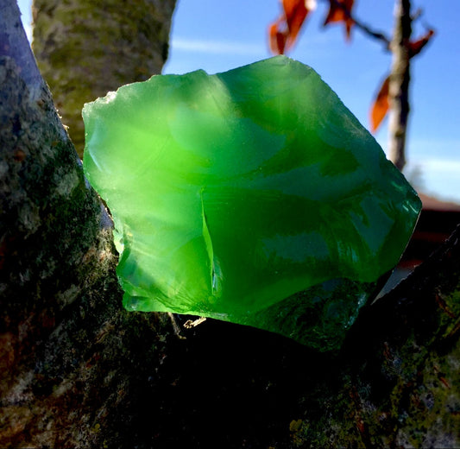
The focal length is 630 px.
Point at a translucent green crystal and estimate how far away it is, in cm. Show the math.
Position in the image: (248, 199)
Edge pixels: (85, 129), (393, 263)
Apparent size = √((393 − 85)² + (263 − 129)²) = 336 px
Actual size ≈ 9.5 cm
Depth = focal length × actual size / apparent size = 630 × 9.5 / 336 = 17.8 cm
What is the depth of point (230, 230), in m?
0.177
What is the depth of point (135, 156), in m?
0.179
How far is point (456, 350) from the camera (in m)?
0.161
